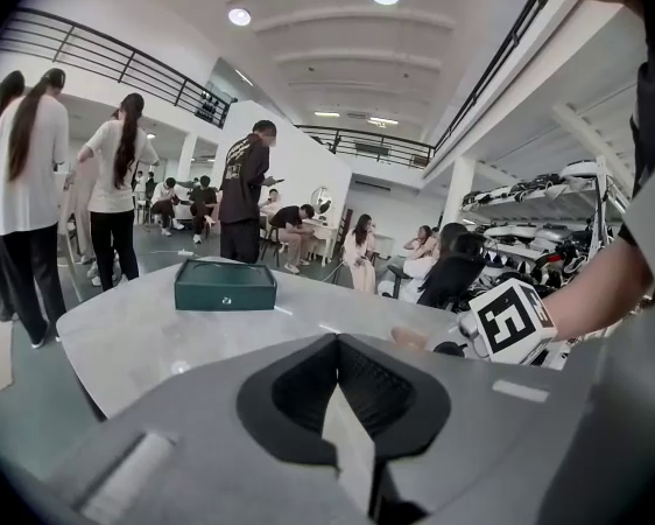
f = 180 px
### When you look at this photo, can you tell me which of the two, point (416, 152) or point (302, 113), is positioned farther away from the camera that took it?
point (302, 113)

### How much further away from here is point (230, 134) than point (363, 230) (cm)? Digits only.
117

### Which is closest to the camera between point (456, 214) and point (402, 235)?
point (456, 214)

### Camera distance of point (219, 120) (cm)? Digits only.
366

### I need the actual distance from point (219, 120) to point (363, 230), not the on-screen one. Give it in cm. Digits only.
517

